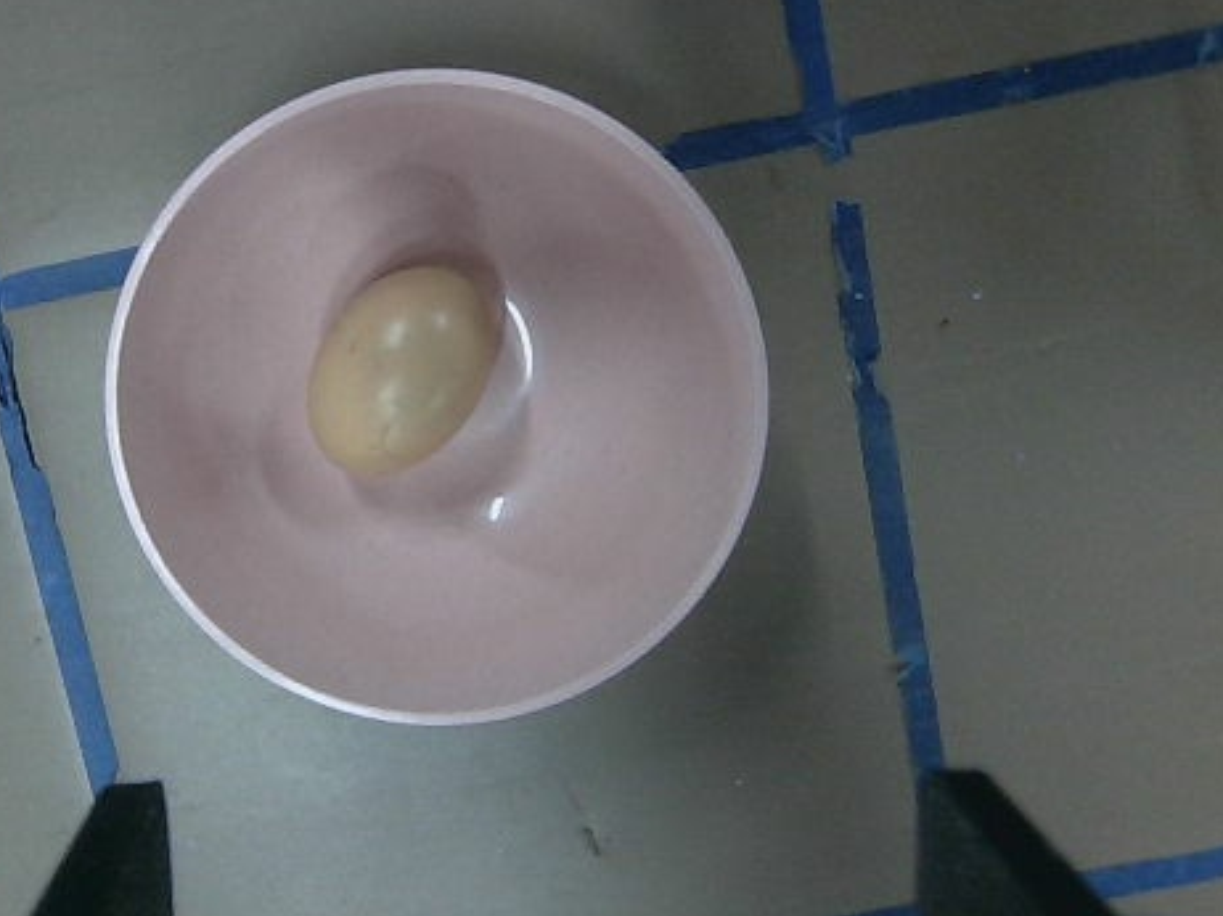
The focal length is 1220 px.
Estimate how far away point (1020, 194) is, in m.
0.337
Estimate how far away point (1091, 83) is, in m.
0.332
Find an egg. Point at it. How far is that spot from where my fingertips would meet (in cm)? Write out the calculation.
Where the fingertips would meet: at (533, 809), depth ≈ 16.0 cm
Egg: at (398, 377), depth ≈ 30.3 cm
Forward = object depth - fingertip depth = 30.3 - 16.0 = 14.3 cm
Right of the fingertips ≈ -2.3 cm
Down from the fingertips ≈ -5.5 cm
Straight-line distance = √(forward² + right² + down²) = √(14.3² + (-2.3)² + (-5.5)²) = 15.5 cm
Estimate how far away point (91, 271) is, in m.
0.340
